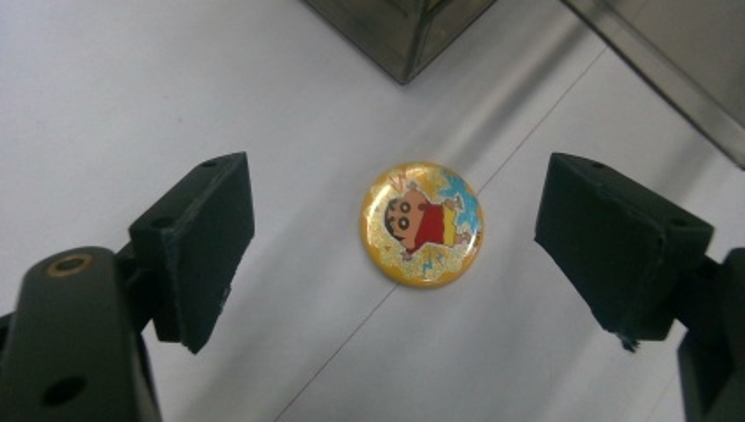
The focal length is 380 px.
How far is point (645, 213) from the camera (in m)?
0.065
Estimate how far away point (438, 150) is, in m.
0.142
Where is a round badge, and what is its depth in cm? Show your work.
Location: (422, 218)
Endpoints: (421, 162), (421, 285)
Span in pixels = 285 - 162 = 123 px
True span: about 4.2 cm
Depth = focal length * true span / span in pixels = 380 * 4.2 / 123 = 13.0 cm
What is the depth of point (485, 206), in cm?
13.8
